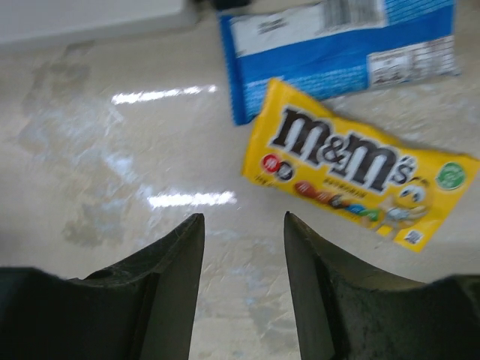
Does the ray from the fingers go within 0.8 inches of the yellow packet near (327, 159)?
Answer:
no
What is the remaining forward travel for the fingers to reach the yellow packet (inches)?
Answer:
1.5 inches.
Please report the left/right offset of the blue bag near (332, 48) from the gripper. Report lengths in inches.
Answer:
1.8 inches to the right, approximately.
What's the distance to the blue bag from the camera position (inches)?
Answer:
The blue bag sits about 5.9 inches away.
